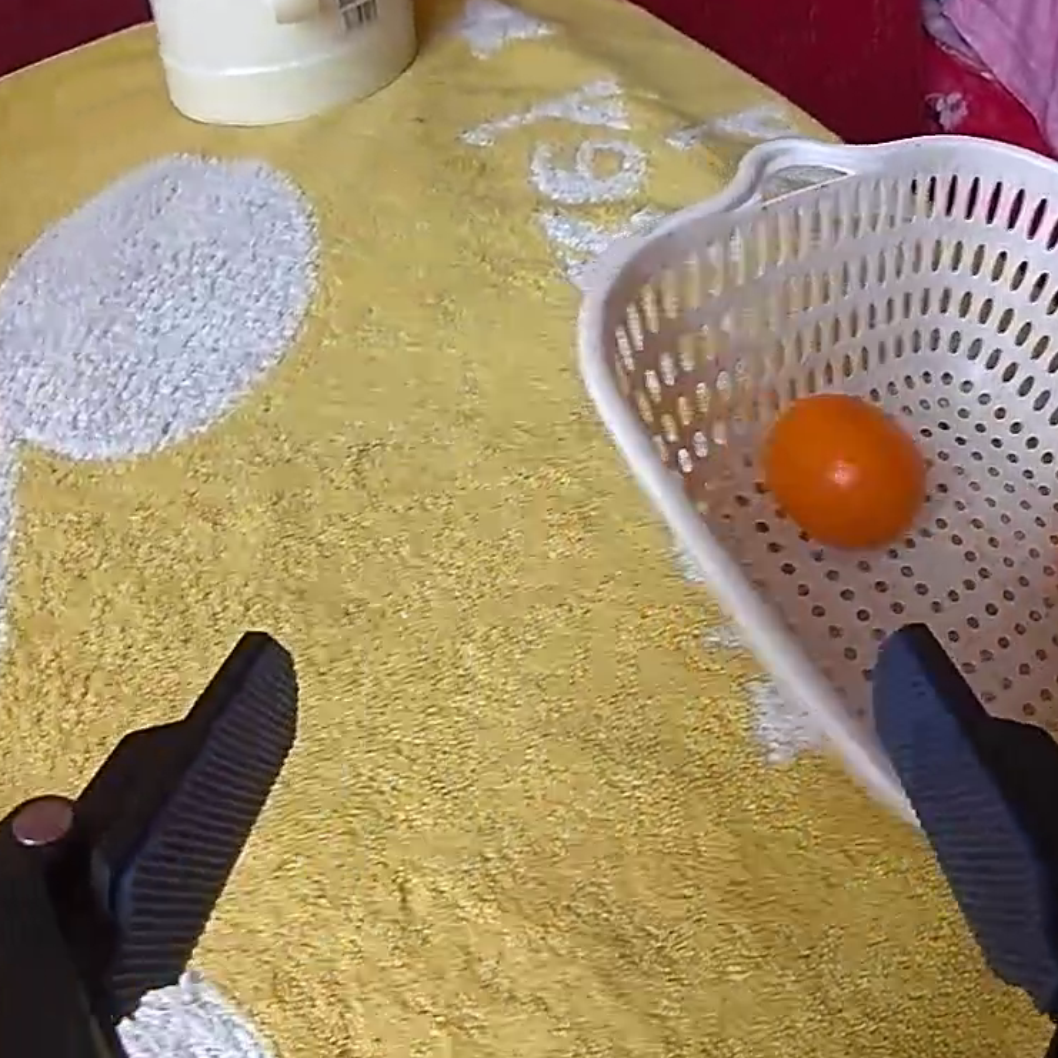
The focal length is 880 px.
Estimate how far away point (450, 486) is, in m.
0.23
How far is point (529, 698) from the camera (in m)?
0.19
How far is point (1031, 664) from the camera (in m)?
0.20
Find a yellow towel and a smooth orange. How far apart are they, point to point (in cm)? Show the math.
Yellow towel: pixel (573, 998), depth ≈ 14.8 cm
Smooth orange: pixel (843, 463), depth ≈ 20.4 cm
Difference across the image ≈ 12.4 cm
Depth difference = 20.4 - 14.8 = 5.6 cm
Straight-line distance = sqrt(difference across the image^2 + depth difference^2) = sqrt(12.4^2 + 5.6^2) = 13.6 cm
